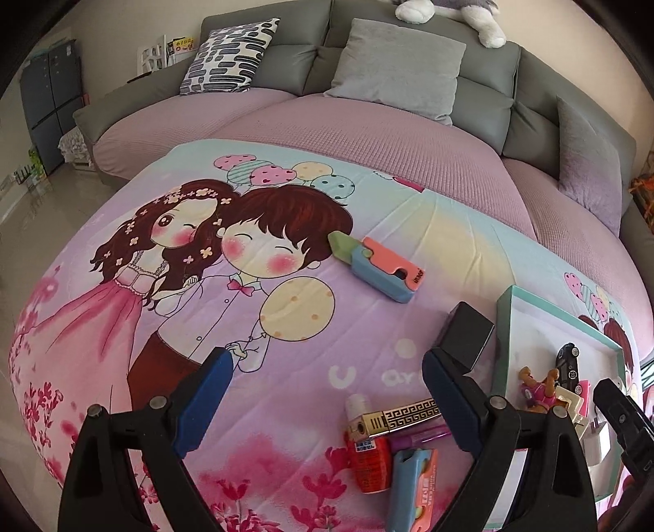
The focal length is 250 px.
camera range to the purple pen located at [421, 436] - 14.6 cm
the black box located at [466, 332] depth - 18.6 cm
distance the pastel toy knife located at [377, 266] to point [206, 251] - 17.4 cm
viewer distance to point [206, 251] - 24.1 cm
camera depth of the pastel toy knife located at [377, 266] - 22.6 cm
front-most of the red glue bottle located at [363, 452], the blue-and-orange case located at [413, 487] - The blue-and-orange case
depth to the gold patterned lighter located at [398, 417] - 13.9 cm
